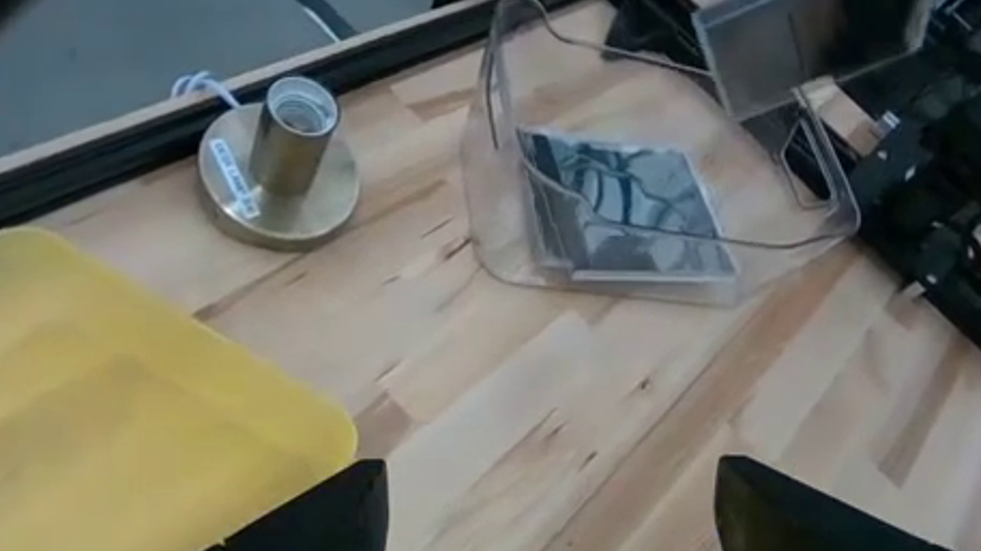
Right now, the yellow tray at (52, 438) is 314mm from the gripper tips.
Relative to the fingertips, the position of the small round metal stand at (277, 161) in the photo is higher.
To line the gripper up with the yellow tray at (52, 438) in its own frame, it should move 223mm left and 88mm down.
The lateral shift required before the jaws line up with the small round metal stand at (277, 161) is 132mm left.
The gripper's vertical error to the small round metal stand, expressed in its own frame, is 33mm up.
